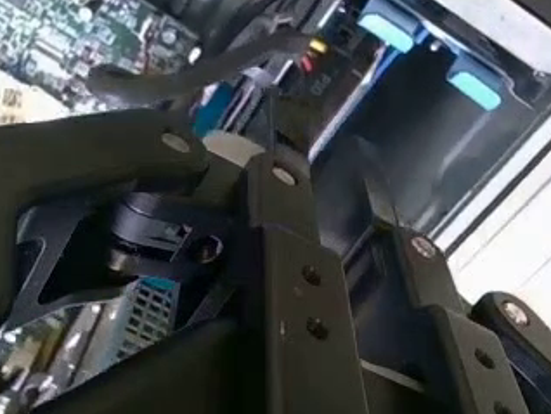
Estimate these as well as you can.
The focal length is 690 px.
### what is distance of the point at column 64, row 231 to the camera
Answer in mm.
It's roughly 93 mm from the lens.

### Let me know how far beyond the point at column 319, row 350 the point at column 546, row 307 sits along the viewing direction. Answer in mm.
The point at column 546, row 307 is 363 mm farther back.

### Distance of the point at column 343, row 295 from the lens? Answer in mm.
Estimated at 91 mm.

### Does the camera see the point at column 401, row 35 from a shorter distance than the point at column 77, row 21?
yes

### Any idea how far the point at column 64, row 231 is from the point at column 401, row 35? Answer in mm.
That's roughly 123 mm.

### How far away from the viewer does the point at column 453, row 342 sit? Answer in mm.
The camera is 91 mm from the point at column 453, row 342.

